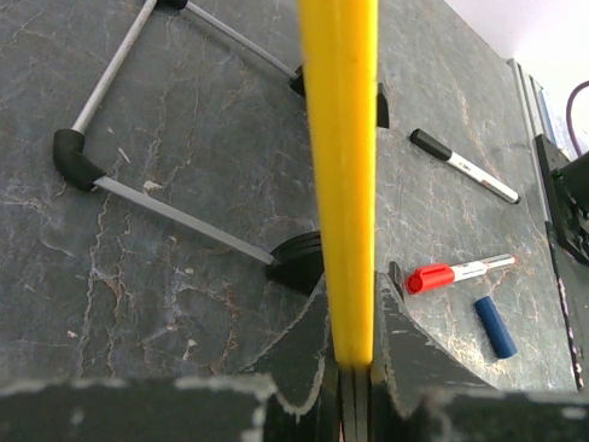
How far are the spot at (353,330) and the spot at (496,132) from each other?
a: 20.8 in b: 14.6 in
a: 20.8 in

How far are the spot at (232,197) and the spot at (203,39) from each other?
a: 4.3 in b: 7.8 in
a: 4.3 in

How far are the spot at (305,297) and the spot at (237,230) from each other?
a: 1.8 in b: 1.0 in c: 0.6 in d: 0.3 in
a: 1.8 in

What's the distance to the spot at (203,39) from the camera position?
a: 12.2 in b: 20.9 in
a: 12.2 in

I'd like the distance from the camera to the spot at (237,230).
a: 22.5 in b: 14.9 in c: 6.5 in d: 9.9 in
d: 9.9 in

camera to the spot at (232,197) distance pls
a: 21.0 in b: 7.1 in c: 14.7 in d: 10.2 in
d: 10.2 in

